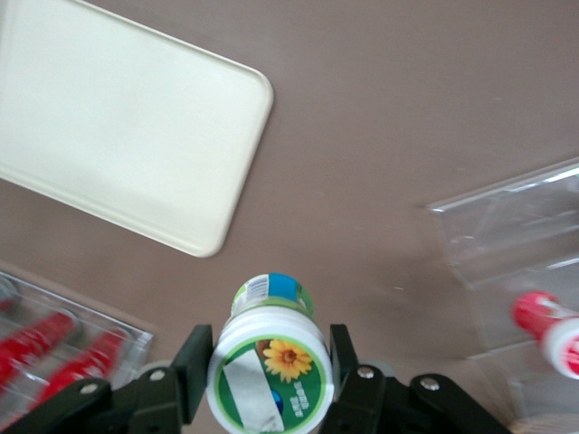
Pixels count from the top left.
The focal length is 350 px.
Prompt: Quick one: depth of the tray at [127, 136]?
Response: Approx. 482 mm

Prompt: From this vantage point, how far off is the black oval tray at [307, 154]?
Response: Not in frame

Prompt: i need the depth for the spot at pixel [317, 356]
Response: Approx. 141 mm

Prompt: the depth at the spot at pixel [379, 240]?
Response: Approx. 484 mm

